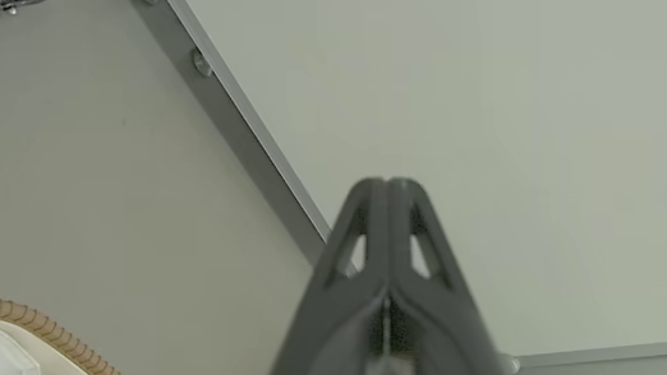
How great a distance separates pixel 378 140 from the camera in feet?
2.362

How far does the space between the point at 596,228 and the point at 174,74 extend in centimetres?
53.2

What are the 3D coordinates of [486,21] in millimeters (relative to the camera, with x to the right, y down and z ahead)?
(150, -163, 592)

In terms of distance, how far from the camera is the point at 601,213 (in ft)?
2.308

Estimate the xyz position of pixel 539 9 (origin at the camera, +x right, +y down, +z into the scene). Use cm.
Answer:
(19.6, -16.8, 56.9)

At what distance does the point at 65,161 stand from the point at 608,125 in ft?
1.770

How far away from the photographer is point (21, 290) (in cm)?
53.9

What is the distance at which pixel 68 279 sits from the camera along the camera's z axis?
57.8 centimetres

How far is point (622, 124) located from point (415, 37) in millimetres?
232

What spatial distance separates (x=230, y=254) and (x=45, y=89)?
0.288 meters

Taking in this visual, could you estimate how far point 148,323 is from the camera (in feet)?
2.125

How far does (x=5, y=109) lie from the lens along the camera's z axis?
55.7 centimetres

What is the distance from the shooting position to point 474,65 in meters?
0.625

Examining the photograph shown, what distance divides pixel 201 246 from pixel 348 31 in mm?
300

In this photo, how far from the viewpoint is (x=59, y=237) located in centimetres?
58.0

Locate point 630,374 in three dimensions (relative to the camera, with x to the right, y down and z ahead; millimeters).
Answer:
(426, 267, 872)

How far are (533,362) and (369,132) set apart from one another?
457mm

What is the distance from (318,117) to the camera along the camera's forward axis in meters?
0.720
